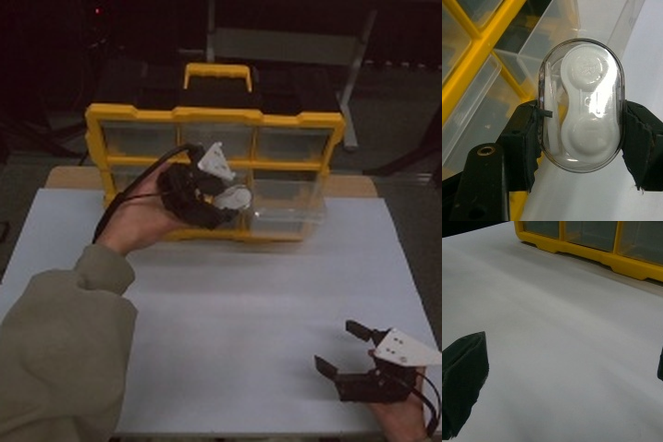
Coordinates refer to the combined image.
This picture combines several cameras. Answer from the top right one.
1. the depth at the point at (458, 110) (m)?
About 0.154 m from the camera.
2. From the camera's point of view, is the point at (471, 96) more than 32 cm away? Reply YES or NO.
NO
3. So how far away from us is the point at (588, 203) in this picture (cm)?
Estimated at 28.0 cm.
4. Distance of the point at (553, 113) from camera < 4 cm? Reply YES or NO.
NO
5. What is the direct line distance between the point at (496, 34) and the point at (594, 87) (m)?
Best guess: 0.125 m.
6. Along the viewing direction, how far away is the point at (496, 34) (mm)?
That's 172 mm.
